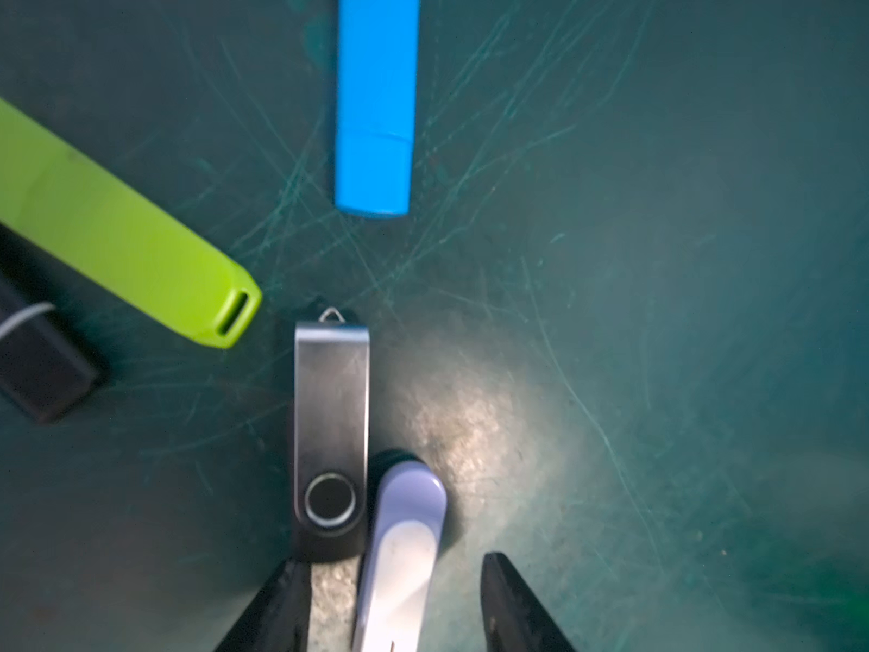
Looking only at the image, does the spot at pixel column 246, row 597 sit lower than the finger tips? Yes.
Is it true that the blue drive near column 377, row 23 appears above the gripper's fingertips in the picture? Yes.
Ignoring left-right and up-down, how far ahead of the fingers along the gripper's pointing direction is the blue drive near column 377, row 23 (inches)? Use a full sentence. The fingertips would draw level with the blue drive near column 377, row 23 after a forward move of 1.3 inches.
